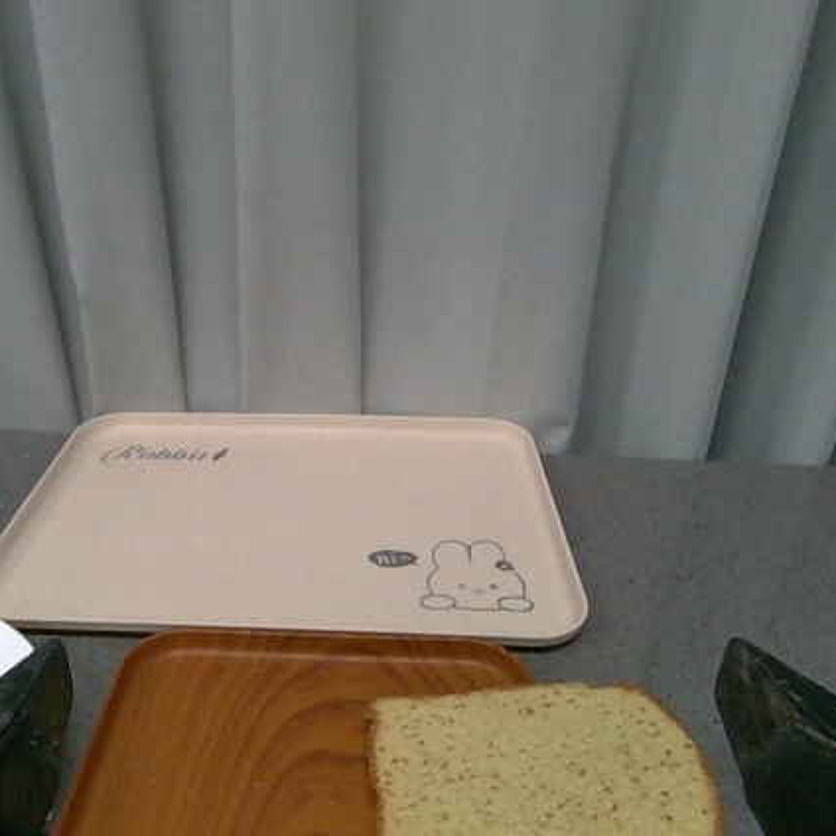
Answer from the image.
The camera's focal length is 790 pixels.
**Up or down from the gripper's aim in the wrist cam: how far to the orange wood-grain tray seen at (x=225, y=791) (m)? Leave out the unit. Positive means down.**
0.24

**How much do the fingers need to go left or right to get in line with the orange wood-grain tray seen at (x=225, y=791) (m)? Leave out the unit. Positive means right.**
-0.05

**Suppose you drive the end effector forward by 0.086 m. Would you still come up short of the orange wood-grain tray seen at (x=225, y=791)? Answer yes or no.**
yes

